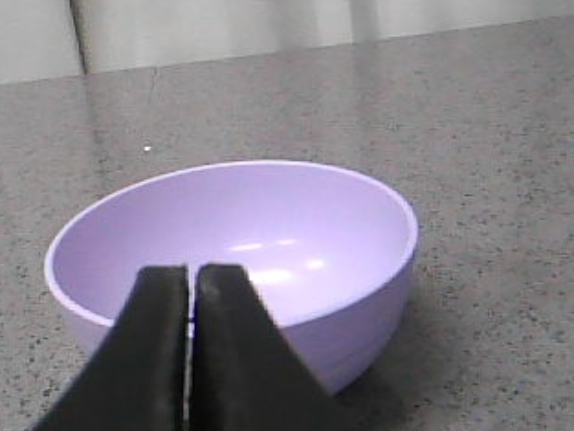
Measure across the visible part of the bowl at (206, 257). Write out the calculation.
True size ≈ 13.2 cm
Opposite edges: (58, 233), (408, 291)
Size in the image = sqrt((408 - 58)^2 + (291 - 233)^2) = 355 px
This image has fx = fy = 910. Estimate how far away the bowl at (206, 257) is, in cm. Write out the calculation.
Distance = focal length * true size / size in the image = 910 * 13.2 / 355 = 33.8 cm
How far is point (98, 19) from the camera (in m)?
0.792
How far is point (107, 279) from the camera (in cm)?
35.7
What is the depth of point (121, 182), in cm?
54.1
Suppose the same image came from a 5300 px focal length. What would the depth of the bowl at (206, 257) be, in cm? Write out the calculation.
Distance = focal length * true size / size in the image = 5300 * 13.2 / 355 = 197.1 cm
